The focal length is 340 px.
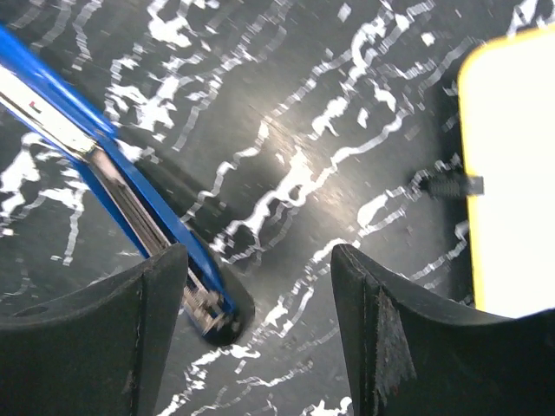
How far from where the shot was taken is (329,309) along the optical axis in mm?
249

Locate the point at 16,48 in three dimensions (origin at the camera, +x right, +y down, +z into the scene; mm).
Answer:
(-158, -99, 205)

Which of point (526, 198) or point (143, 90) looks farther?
point (143, 90)

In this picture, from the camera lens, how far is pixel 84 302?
79 mm

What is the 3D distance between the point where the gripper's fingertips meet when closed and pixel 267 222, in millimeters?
89

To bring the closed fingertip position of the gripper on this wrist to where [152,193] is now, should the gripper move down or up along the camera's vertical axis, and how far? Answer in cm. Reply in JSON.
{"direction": "up", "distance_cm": 2.8}

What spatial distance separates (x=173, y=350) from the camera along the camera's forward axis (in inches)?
9.72

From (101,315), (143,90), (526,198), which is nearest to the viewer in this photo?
(101,315)

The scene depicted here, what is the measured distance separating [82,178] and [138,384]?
0.580ft

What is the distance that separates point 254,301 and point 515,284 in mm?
171

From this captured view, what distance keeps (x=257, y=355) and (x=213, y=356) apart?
0.104 feet

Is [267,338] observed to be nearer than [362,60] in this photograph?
No

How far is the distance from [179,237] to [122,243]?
0.173ft

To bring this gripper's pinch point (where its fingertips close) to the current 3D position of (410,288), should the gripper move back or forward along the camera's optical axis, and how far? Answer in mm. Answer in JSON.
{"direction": "back", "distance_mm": 56}

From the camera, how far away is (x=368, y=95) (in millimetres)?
231

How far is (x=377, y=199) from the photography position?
0.241 m

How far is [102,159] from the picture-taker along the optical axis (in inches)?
8.26

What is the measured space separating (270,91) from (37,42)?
0.496ft

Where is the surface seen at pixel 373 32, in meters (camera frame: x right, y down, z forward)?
(0.063, -0.119, 0.226)

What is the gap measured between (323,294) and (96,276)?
0.528ft

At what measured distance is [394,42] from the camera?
227 millimetres

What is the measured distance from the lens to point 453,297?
0.254 metres

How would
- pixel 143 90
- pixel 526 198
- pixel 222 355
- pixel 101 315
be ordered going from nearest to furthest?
1. pixel 101 315
2. pixel 526 198
3. pixel 143 90
4. pixel 222 355

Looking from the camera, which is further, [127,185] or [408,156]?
[408,156]

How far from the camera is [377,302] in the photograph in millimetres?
88

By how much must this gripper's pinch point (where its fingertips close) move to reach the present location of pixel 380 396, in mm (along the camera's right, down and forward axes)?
(34, 31, -62)

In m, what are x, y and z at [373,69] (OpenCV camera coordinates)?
(0.064, -0.095, 0.229)
